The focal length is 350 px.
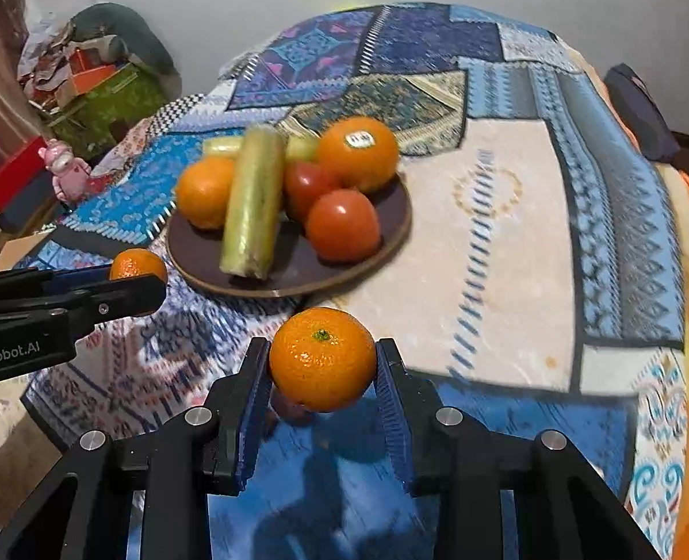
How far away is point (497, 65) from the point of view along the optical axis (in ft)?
1.27

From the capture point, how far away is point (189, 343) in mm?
211

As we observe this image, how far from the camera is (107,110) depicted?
1.14 metres

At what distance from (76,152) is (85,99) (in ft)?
1.11

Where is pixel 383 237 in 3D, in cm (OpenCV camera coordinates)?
(2.7, -2.9, 24.0)

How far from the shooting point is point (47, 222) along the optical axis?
30.43 inches

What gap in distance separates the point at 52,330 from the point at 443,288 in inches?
7.95

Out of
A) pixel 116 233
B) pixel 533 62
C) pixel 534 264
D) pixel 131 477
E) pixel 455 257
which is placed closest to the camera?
pixel 131 477

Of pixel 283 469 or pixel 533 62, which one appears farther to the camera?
pixel 533 62

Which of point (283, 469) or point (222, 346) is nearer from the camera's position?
point (283, 469)

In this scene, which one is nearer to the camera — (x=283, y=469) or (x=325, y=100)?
(x=283, y=469)

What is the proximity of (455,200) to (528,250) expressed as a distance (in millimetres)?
72

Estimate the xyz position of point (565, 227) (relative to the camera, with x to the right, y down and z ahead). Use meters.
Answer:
(0.146, -0.033, 0.200)

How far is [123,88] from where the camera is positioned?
3.896ft

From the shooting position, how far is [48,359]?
8.8 cm

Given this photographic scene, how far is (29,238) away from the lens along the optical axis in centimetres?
57.1

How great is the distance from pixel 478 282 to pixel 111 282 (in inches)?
7.92

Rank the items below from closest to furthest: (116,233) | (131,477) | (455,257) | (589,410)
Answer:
(131,477)
(589,410)
(455,257)
(116,233)

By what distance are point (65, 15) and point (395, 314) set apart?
2.16 metres

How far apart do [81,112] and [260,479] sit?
1625mm

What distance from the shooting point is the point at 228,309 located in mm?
227

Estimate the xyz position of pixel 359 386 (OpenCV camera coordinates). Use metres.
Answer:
(0.005, 0.033, 0.106)

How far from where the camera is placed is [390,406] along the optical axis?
91mm
